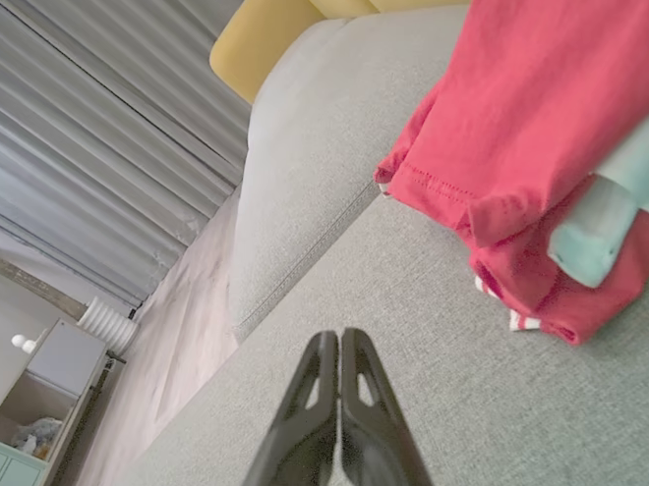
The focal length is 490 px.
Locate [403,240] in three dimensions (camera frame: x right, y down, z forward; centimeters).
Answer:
(4.9, -0.1, 30.3)

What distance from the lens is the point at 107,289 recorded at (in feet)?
13.126

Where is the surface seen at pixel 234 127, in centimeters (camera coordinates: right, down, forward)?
(-65.0, -82.8, 366.6)

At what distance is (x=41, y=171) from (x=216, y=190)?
1.246 m

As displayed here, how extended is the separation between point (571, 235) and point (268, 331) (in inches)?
11.31

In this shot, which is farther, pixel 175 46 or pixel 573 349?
pixel 175 46

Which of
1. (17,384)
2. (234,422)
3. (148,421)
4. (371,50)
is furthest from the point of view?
(17,384)

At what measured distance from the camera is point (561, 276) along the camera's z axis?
0.167m

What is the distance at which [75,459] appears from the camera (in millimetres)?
2556

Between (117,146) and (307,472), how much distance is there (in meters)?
3.922

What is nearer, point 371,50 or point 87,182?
point 371,50

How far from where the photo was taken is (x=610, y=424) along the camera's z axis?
13.7cm

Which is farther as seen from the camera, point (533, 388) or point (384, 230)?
point (384, 230)

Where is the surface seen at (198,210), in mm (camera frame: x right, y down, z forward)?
(-983, -244, 3862)

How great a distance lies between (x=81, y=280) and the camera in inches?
152.03

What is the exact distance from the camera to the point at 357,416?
7.6 cm

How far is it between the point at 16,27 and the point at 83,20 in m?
0.427

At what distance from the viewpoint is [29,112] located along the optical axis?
3486mm

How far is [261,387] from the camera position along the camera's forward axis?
1.088ft

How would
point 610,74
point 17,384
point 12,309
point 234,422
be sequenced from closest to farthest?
point 610,74 → point 234,422 → point 17,384 → point 12,309

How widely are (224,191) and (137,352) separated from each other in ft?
4.686

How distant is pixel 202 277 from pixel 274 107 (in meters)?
1.559

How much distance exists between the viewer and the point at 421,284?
0.827 feet
